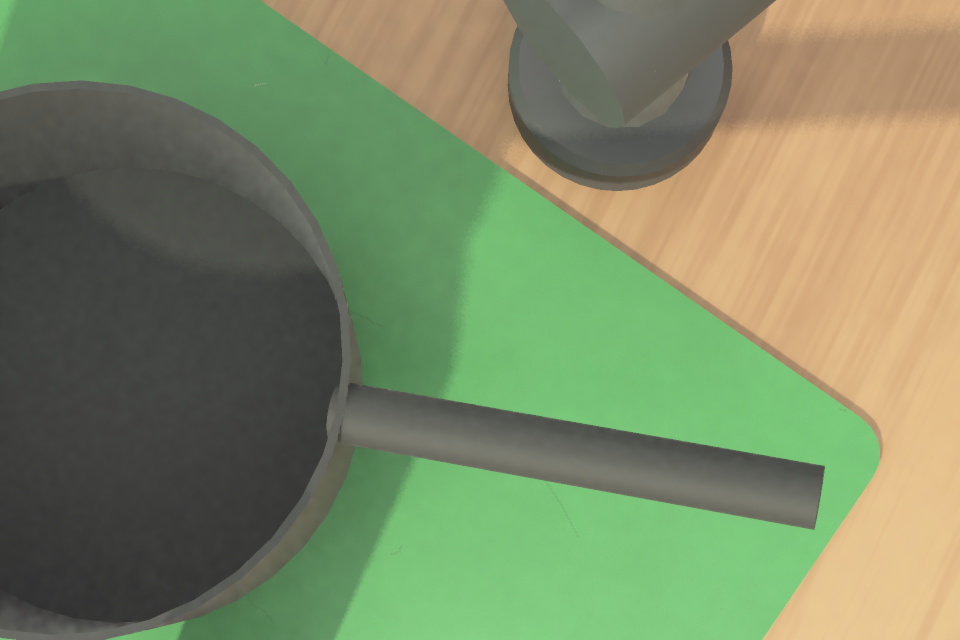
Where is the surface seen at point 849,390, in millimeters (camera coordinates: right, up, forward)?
(153, -29, 780)

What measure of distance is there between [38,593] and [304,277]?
16.7cm

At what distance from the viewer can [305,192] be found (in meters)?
0.790

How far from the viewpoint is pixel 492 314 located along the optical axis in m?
0.782

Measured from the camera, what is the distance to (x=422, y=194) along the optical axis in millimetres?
790

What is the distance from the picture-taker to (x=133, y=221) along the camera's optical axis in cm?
78.4

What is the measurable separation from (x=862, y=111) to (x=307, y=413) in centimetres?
26.6

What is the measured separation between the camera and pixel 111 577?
0.762 m

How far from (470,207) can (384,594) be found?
164 mm

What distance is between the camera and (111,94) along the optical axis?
2.237 feet

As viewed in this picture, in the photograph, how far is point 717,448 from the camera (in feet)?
2.103

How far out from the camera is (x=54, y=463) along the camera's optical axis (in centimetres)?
76.9

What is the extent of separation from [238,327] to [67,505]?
0.328 ft

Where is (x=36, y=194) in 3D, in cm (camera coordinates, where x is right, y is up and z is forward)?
(-18.5, 5.2, 78.6)

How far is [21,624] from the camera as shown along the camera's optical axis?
0.681 m

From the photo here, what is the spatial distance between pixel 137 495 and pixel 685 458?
247 mm

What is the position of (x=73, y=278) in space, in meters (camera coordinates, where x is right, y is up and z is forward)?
(-0.168, 0.017, 0.781)

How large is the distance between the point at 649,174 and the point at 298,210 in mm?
160
